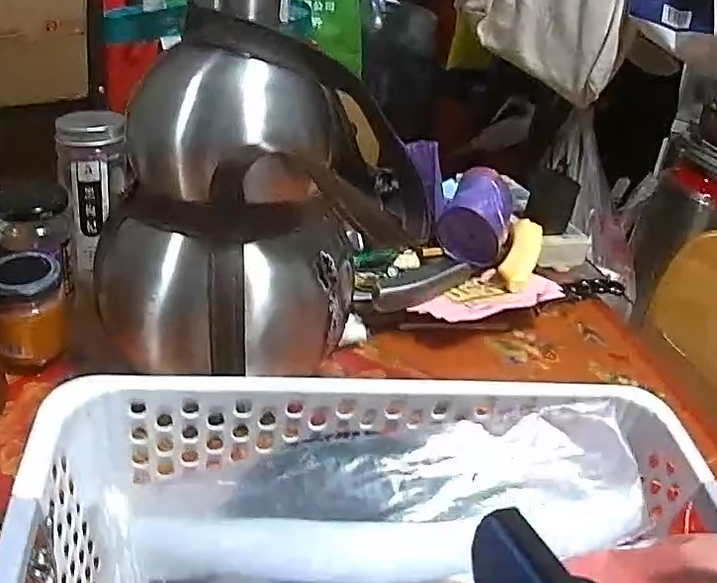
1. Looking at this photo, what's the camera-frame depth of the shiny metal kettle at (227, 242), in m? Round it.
approximately 0.32 m
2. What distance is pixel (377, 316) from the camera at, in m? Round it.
approximately 0.51 m
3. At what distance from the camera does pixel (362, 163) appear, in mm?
approximately 355 mm
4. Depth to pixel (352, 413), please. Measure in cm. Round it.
approximately 27 cm
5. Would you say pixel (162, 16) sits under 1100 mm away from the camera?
yes
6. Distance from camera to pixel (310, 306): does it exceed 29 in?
no
